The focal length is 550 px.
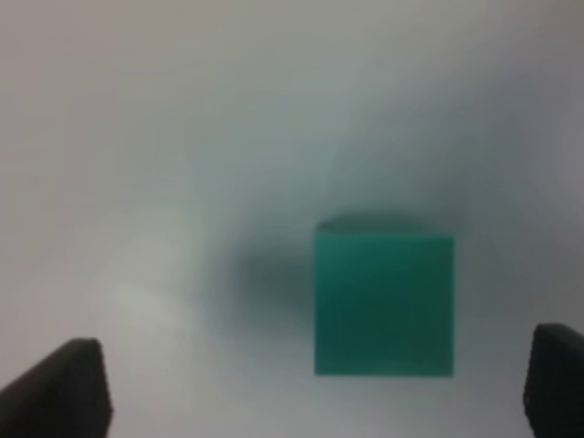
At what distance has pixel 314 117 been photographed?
18.2 centimetres

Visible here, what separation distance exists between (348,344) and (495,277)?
62 mm

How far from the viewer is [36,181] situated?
18.3cm

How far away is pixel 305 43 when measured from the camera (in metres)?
0.18

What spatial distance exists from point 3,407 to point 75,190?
0.11 meters

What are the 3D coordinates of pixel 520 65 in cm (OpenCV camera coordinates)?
(7.3, -5.0, 18.1)

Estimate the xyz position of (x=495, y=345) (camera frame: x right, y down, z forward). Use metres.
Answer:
(0.066, 0.041, 0.185)

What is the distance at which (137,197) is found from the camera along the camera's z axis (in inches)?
7.23

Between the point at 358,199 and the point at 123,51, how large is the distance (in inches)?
3.55

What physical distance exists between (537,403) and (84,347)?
0.303 ft

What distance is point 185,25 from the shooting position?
0.595 ft

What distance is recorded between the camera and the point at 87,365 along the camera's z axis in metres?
0.11

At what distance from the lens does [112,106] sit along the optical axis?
183mm

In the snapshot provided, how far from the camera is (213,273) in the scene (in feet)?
0.60

